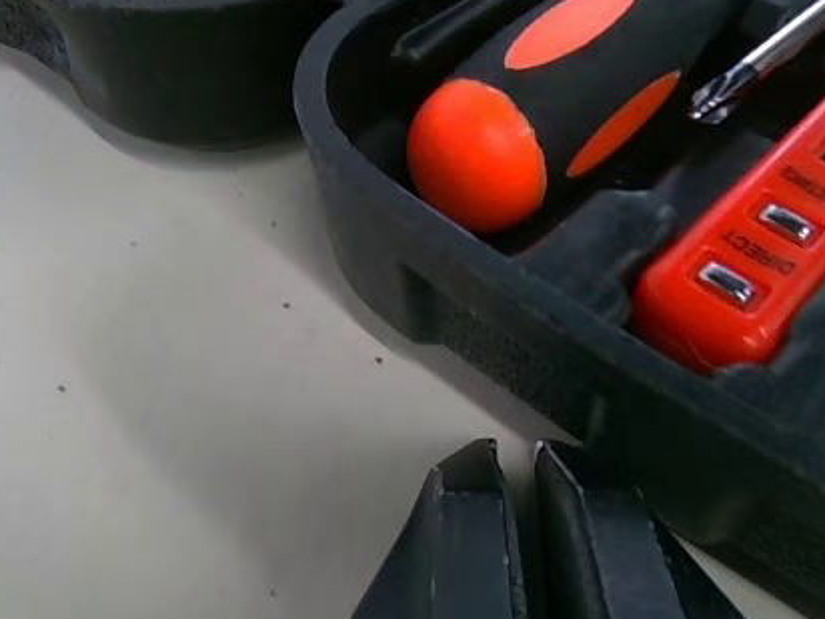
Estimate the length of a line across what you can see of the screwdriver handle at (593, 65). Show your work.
True size ≈ 2.2 cm
Edge pixels: (546, 2), (639, 127)
Apparent size = √((639 − 546)² + (127 − 2)²) = 156 px
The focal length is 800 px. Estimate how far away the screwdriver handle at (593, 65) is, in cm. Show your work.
Distance = focal length × true size ÷ apparent size = 800 × 2.2 ÷ 156 = 11.3 cm
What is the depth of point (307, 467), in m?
0.105
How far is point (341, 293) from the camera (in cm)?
12.0
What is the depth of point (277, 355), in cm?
11.4
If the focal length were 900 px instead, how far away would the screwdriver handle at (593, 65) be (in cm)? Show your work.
Distance = focal length × true size ÷ apparent size = 900 × 2.2 ÷ 156 = 12.7 cm
